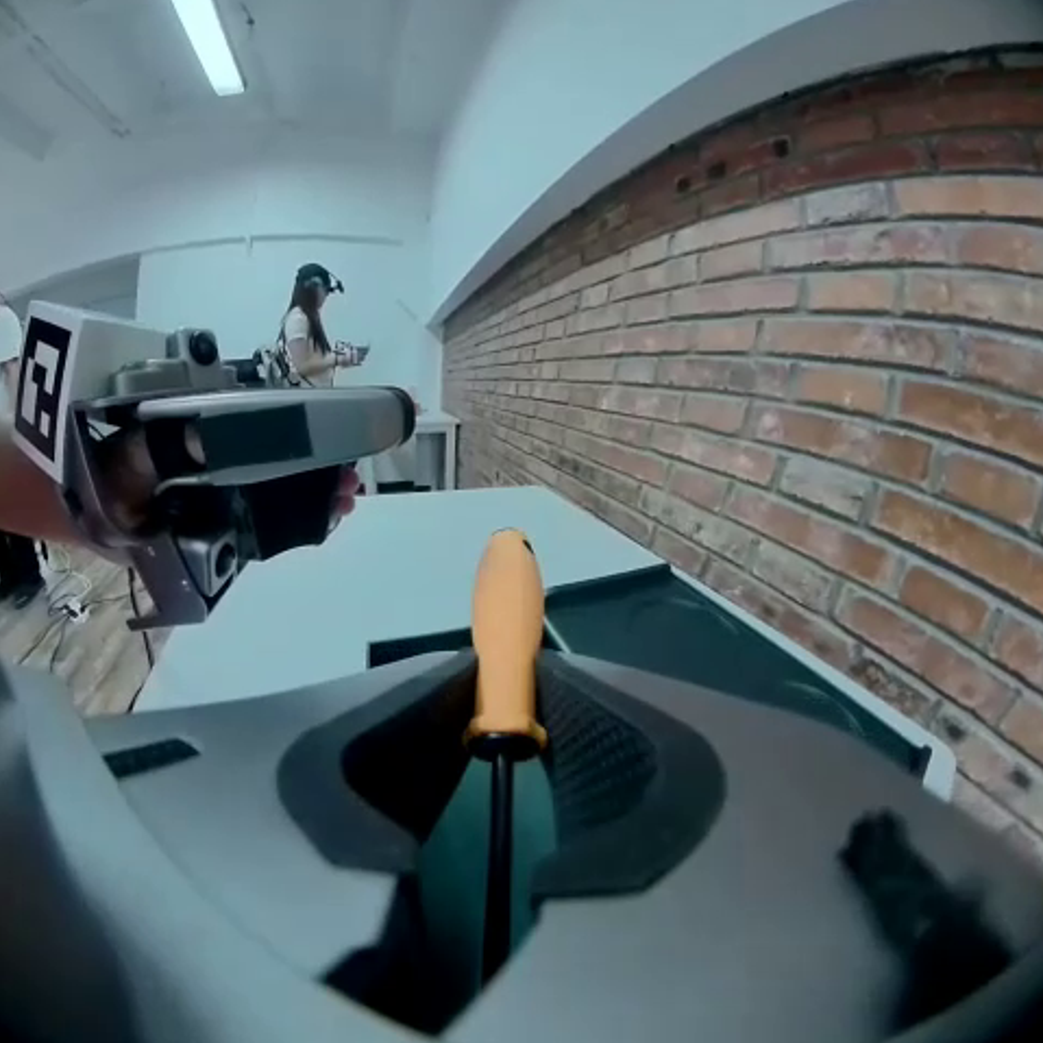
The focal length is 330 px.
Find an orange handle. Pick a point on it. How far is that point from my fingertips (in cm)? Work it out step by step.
Where the fingertips would meet: at (485, 645), depth ≈ 10.7 cm
Orange handle: at (508, 597), depth ≈ 12.1 cm
Ahead = object depth − fingertip depth = 12.1 − 10.7 = 1.4 cm
Right of the fingertips ≈ 0.8 cm
Down from the fingertips ≈ -1.3 cm
Total distance = √(ahead² + right² + down²) = √(1.4² + 0.8² + (-1.3)²) = 2.1 cm
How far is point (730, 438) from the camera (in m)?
0.424
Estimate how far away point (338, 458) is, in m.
0.116
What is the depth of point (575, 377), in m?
0.799
